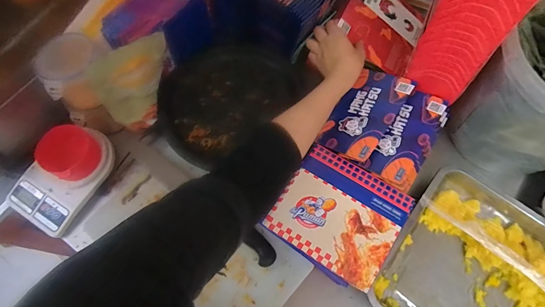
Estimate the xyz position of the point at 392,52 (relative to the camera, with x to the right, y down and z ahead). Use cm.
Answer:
(22.8, -19.1, 62.5)

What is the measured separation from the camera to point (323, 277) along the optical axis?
547mm

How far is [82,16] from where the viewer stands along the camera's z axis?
0.581m

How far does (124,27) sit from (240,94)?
233 millimetres

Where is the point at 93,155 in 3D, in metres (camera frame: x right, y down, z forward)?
(-0.329, 0.003, 0.585)

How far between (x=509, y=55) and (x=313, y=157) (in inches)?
11.94

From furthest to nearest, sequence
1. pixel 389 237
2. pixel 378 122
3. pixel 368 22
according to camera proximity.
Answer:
pixel 368 22
pixel 378 122
pixel 389 237

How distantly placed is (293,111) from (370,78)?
0.661 feet

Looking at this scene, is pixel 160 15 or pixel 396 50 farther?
pixel 396 50

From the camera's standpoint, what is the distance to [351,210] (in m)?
0.493

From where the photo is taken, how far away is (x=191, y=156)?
0.600 meters

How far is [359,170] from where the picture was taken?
52.6 centimetres

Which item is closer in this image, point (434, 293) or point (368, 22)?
point (434, 293)

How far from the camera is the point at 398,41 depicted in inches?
25.05

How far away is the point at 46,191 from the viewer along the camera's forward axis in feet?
1.963

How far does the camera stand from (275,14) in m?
0.586

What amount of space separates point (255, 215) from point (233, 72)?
38.6 cm

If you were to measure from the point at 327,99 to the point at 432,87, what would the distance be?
7.61 inches

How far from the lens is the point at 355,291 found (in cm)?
54.0

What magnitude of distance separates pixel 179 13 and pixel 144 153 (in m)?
0.274

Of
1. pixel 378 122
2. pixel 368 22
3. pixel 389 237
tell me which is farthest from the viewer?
pixel 368 22

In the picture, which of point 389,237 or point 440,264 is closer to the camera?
point 389,237

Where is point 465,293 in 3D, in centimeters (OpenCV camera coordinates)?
(32.3, 23.5, 54.3)
